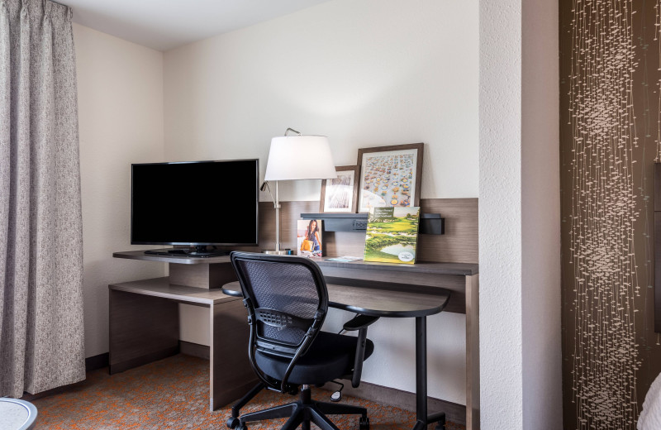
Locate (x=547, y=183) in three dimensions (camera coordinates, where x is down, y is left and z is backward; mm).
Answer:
(-135, -923, -1885)

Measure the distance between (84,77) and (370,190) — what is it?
6.96 feet

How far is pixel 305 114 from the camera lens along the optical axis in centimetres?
284

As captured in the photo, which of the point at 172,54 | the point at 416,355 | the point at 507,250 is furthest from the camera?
the point at 172,54

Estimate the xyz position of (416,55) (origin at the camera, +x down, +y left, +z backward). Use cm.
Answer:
(-86, -47, -241)

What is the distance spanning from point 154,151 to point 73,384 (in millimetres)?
1724

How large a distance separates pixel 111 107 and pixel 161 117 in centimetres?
41

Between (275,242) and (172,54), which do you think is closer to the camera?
(275,242)

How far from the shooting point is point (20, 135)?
247 cm

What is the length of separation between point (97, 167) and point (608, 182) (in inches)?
122

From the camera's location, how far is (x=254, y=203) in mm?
2779

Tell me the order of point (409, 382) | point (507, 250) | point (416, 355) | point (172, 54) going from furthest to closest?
1. point (172, 54)
2. point (409, 382)
3. point (416, 355)
4. point (507, 250)

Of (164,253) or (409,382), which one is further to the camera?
(164,253)

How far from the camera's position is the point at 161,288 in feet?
9.52

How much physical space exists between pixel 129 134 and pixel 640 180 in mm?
3191

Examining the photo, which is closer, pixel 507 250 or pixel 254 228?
pixel 507 250

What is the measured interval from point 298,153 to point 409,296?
97 centimetres

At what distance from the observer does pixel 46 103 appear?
259 centimetres

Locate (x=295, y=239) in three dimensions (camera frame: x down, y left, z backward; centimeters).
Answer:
(16, 23, -286)

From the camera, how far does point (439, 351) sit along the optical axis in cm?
238

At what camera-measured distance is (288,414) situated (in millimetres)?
2143

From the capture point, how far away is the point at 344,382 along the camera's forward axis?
8.69 feet

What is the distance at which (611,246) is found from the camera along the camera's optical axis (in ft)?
6.42
